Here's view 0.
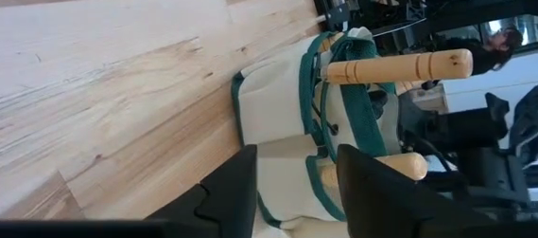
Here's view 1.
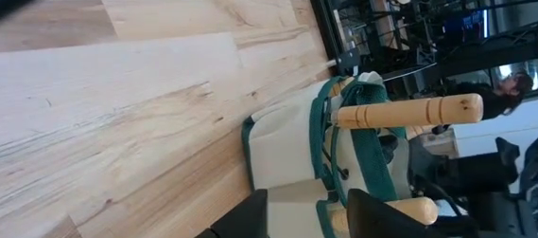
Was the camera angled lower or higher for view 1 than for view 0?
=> higher
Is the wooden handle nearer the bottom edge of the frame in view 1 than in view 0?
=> yes
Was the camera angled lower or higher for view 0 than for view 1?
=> lower
